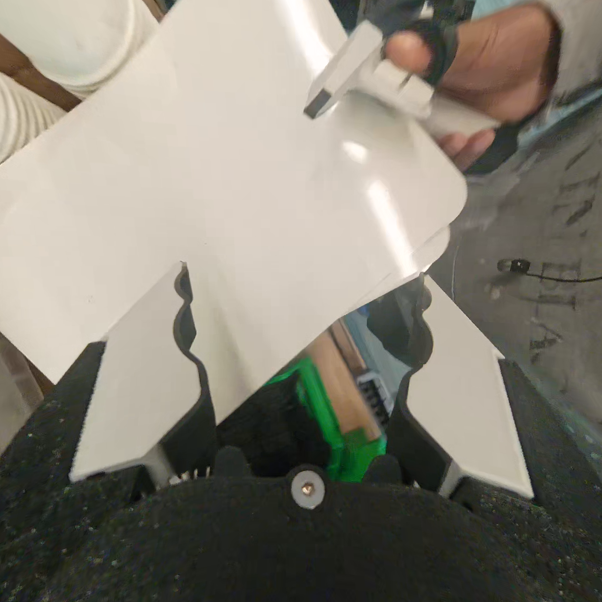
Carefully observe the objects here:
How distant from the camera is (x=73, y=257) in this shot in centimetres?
24.6

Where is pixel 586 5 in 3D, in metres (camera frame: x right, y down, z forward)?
(0.163, -0.169, 0.166)

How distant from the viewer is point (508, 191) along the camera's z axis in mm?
280

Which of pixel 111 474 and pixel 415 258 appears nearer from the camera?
pixel 111 474

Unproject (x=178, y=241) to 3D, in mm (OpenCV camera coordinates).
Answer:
(-96, -48, 235)

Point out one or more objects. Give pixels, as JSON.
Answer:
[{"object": "black cable", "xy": [520, 266]}]

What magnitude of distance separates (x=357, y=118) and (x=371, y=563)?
228 mm

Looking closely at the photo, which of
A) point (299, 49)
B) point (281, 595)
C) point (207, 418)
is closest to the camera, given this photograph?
point (281, 595)

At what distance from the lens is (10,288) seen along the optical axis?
0.832 feet

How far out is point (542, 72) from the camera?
7.10 inches

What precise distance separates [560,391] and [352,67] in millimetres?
276

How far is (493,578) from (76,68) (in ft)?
1.03

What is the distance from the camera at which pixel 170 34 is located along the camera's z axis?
0.21m

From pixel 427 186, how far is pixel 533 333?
0.517 feet

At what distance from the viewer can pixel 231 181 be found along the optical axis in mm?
225

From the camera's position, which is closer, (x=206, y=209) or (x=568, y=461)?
(x=568, y=461)

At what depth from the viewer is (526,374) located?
0.26m

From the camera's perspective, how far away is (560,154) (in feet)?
0.79
